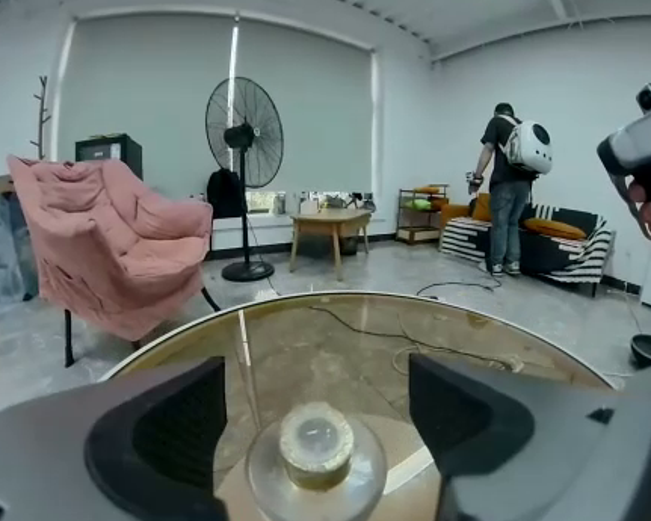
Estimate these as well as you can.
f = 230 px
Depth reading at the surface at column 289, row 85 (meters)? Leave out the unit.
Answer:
2.09
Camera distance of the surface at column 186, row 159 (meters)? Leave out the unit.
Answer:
1.89
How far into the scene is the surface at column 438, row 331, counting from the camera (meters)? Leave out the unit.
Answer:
0.38
